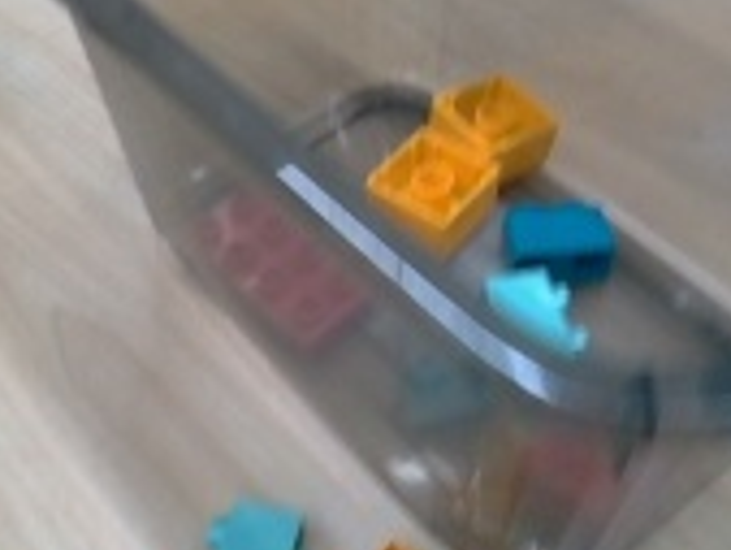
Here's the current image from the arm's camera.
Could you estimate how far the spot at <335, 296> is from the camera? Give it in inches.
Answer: Close to 8.1 in.
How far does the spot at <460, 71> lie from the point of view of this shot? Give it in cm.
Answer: It's 36.2 cm away.
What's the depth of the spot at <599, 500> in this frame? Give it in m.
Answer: Approximately 0.180 m.
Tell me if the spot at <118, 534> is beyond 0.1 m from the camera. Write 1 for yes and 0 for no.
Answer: 1
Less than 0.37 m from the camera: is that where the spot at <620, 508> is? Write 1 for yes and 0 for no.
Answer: 1
